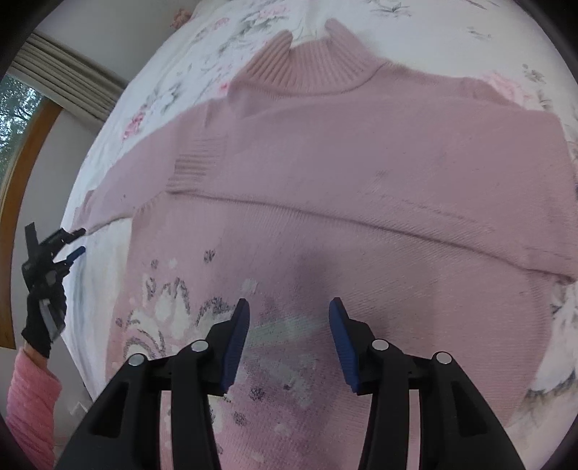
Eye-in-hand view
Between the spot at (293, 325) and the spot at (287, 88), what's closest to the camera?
The spot at (293, 325), it seems.
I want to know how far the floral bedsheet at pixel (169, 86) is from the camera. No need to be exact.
About 36 cm.
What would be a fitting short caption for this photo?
Robot grippers handling pink clothing
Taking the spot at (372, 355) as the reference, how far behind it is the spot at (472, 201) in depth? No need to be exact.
Estimated 4 cm.
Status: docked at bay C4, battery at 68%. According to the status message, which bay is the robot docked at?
The robot is docked at bay C4.
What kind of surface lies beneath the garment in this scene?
It lies on a pale cloth with a floral pattern.
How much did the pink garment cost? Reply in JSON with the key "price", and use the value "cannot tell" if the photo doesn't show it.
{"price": "cannot tell"}
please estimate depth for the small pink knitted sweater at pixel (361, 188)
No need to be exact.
Close to 15 cm.
